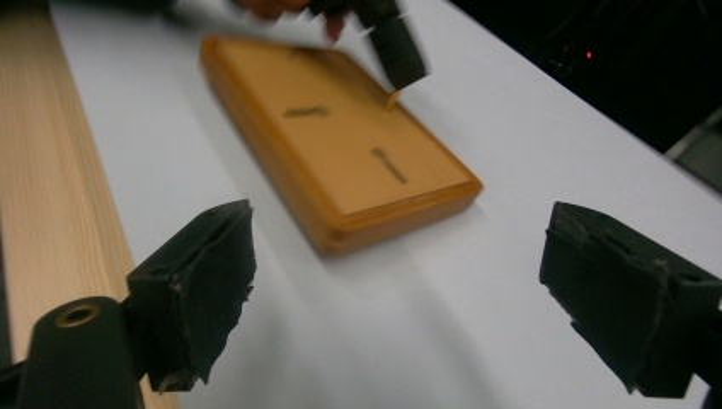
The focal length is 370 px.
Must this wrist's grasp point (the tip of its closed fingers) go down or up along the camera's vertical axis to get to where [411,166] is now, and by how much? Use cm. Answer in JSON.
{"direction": "up", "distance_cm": 2.9}

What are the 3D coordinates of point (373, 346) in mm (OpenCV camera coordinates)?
(6, 63, 163)

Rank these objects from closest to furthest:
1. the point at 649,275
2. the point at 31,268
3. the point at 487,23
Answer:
the point at 649,275 → the point at 31,268 → the point at 487,23

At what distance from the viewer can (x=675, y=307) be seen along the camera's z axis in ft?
0.198

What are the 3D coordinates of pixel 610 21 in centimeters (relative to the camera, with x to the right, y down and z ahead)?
(121.9, -89.0, 178.9)

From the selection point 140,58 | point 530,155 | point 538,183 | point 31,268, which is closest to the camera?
point 31,268

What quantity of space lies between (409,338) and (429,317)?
0.055ft

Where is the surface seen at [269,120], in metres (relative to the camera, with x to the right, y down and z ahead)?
(-0.050, -0.047, 0.206)

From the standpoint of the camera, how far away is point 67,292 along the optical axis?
142mm

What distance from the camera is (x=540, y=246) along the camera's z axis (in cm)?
24.3

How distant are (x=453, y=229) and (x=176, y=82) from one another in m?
0.206

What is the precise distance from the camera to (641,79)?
5.109 ft

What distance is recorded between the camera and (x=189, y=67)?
10.30 inches

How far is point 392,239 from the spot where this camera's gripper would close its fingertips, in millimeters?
98

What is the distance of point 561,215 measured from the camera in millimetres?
87

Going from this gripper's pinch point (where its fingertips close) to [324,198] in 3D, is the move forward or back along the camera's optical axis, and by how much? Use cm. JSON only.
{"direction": "forward", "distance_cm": 6.6}

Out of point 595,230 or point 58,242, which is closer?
point 595,230

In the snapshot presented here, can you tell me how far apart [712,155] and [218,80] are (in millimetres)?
1823

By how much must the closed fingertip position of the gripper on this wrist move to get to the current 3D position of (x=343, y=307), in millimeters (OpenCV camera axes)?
(-17, 42, 60)

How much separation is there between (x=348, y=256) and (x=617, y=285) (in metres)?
0.134

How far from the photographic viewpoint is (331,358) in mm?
155

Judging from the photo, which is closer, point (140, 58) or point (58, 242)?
point (58, 242)

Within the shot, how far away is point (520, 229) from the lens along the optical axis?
24.9 centimetres

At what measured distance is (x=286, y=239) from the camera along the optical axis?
0.188m

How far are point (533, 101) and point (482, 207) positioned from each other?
22.0 cm

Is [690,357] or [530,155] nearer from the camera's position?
[690,357]

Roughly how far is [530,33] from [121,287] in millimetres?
1659
